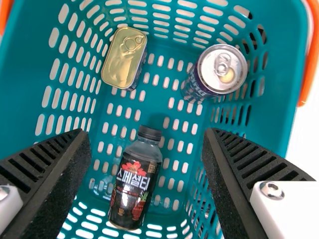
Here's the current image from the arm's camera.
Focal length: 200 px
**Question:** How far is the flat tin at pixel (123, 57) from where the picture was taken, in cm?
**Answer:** About 32.0 centimetres

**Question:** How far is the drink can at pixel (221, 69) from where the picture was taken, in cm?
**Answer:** About 21.4 centimetres

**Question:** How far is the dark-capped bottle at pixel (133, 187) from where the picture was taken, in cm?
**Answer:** About 29.6 centimetres

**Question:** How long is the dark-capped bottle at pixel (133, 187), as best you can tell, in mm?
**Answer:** About 162 millimetres

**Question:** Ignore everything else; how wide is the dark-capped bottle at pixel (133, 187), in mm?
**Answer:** About 64 millimetres

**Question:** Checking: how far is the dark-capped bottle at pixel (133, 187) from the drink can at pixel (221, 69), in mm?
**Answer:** About 210 millimetres

